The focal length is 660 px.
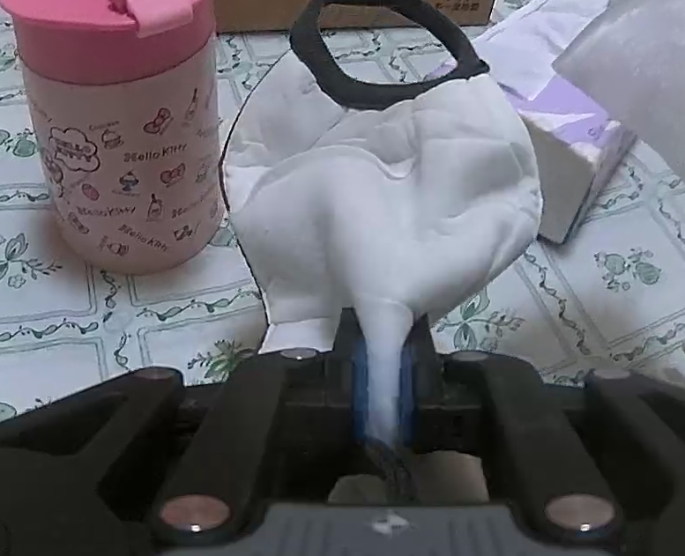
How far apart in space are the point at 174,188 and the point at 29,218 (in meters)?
0.09

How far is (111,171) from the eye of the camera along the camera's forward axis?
0.25m

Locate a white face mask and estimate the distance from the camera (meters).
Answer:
(389,207), 0.156 meters

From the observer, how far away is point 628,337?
30.0 centimetres

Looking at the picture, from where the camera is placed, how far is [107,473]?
0.236ft

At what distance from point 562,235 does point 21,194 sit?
276mm

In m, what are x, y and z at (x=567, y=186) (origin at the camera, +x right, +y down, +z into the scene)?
(0.105, -0.041, 0.296)

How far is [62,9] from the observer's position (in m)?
0.20

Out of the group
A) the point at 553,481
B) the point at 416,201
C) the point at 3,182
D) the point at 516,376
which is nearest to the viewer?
the point at 553,481

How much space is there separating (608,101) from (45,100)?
0.20 m

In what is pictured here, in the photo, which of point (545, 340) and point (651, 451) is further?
point (545, 340)

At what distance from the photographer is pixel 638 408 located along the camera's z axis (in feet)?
0.28

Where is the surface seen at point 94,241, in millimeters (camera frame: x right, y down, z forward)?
(-111, -13, 282)

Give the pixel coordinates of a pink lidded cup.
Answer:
(114,100)

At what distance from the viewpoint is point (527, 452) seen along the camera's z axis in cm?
7.6

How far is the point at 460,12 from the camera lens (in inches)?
17.68

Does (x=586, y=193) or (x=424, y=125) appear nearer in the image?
(x=424, y=125)

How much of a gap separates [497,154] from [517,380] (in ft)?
0.27

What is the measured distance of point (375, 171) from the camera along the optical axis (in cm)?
16.2
